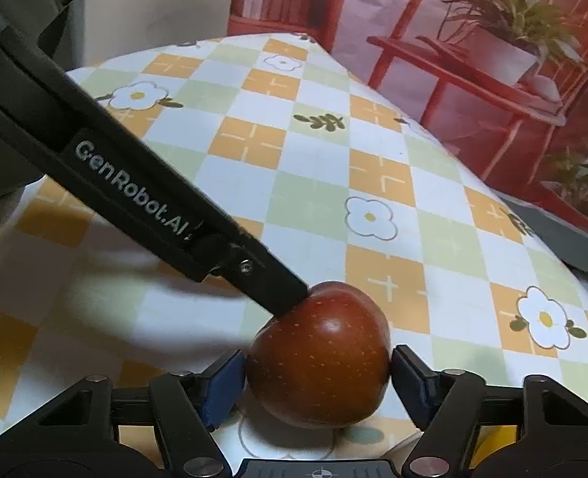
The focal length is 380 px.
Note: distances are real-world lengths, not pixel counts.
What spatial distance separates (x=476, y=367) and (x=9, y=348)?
0.270 m

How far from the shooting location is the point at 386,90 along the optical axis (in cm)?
72.7

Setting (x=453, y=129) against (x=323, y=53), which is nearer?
(x=323, y=53)

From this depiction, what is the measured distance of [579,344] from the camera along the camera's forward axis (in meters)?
0.229

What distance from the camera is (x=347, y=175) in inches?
11.64

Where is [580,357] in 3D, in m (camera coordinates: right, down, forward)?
(0.216, 0.086, 0.221)

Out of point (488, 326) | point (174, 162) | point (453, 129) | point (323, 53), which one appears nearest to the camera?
point (488, 326)

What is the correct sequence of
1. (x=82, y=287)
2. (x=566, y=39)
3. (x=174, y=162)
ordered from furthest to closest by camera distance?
(x=566, y=39) → (x=174, y=162) → (x=82, y=287)

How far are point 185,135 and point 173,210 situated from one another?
0.742 ft

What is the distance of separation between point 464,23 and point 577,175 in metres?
0.468

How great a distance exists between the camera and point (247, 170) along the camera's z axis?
0.277 metres

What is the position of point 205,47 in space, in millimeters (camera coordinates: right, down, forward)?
(-108, -230, 412)

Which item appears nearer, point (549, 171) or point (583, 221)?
point (549, 171)

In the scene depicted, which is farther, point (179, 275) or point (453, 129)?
point (453, 129)

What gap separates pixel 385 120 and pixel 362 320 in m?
0.293

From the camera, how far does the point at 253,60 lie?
15.95 inches

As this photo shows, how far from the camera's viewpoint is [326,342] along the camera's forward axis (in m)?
0.120

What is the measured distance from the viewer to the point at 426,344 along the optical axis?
0.685 feet

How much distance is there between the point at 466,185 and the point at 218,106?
23.6 cm

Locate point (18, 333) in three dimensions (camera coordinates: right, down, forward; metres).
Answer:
(-0.152, 0.048, 0.166)

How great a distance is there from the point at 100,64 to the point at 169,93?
0.116 metres

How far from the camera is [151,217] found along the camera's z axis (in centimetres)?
8.4

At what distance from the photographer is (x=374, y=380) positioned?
12.4cm
